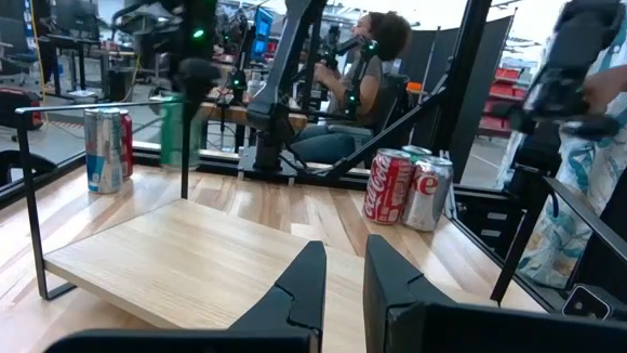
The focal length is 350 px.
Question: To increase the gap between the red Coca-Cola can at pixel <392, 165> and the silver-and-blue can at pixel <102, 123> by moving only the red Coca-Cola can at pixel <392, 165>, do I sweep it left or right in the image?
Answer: right

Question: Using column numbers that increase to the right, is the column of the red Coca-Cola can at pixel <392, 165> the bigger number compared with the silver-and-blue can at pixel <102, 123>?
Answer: yes

